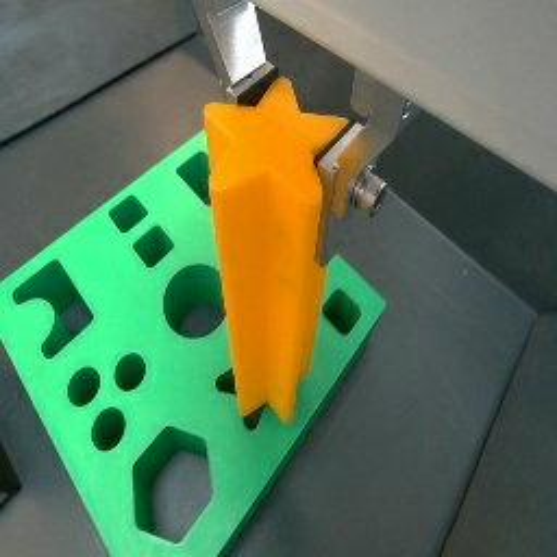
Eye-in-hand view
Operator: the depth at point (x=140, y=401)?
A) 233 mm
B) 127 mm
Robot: A) 233 mm
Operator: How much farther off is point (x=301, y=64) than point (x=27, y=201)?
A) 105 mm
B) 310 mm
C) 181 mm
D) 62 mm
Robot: D) 62 mm
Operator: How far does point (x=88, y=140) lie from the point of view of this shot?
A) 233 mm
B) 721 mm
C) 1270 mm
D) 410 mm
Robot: D) 410 mm
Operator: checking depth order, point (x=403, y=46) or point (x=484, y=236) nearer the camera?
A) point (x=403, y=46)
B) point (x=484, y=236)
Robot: A) point (x=403, y=46)
